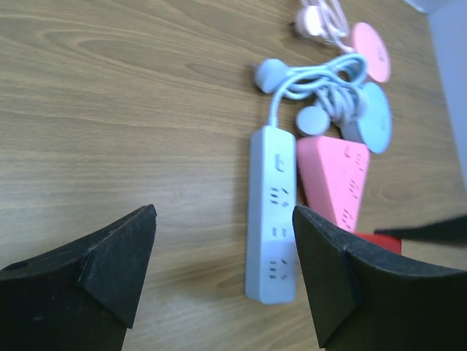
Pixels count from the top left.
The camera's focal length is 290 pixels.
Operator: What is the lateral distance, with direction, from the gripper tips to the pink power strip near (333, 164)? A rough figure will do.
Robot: right: 0.11 m
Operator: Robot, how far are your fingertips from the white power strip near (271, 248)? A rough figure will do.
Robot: 0.13 m
